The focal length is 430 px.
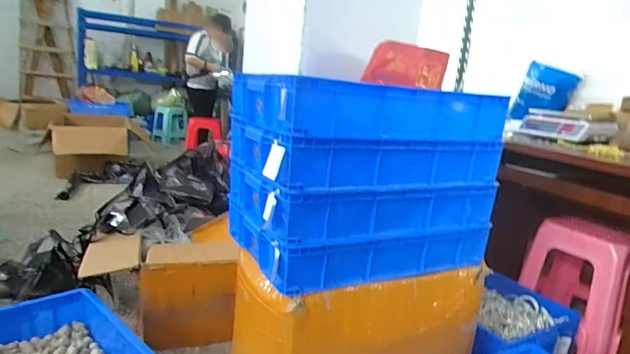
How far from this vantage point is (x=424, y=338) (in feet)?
3.232

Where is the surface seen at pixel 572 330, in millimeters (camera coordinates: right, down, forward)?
(849, 504, 1402)

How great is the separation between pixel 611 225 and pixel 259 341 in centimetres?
122.1

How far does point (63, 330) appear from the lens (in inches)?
47.14

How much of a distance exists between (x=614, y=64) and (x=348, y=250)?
1.569m

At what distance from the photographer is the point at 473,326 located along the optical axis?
107.4 cm

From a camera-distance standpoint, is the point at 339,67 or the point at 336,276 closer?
the point at 336,276

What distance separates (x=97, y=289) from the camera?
155.5 cm

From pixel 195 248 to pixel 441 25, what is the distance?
1.443 meters

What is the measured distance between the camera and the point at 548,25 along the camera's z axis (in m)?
1.884

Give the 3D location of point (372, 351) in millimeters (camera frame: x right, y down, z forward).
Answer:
(127, 386, 943)

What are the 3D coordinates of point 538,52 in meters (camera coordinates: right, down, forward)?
(1.020, -0.570, 1.941)

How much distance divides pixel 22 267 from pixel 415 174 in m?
1.479

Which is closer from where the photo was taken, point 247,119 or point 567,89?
point 247,119

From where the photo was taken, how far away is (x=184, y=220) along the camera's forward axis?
1556 mm

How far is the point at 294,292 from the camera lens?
862 millimetres

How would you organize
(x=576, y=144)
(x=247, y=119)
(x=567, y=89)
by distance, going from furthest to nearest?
(x=567, y=89) > (x=576, y=144) > (x=247, y=119)

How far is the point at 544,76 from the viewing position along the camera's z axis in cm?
185.7

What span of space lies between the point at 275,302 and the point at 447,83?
4.932ft

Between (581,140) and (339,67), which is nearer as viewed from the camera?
(339,67)

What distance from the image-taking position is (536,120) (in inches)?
67.73

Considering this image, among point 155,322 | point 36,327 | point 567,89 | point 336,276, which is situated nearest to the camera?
point 336,276

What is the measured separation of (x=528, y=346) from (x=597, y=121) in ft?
3.510
